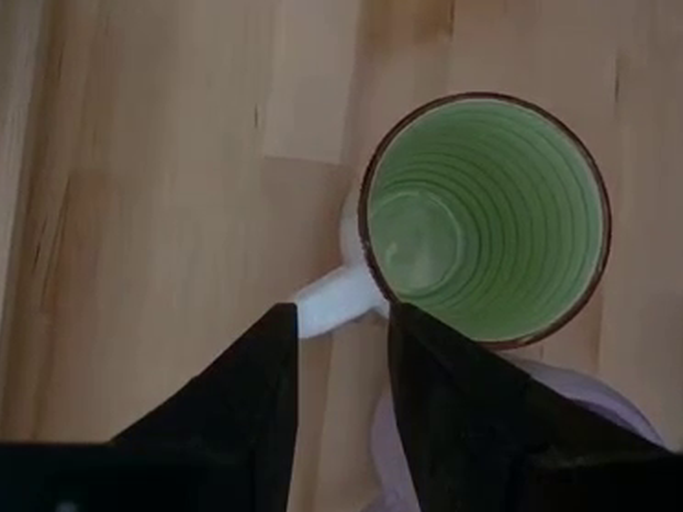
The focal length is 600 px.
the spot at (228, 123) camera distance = 29cm
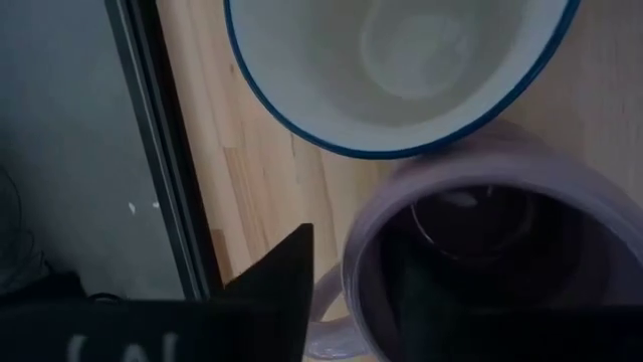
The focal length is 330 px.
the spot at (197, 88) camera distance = 28cm
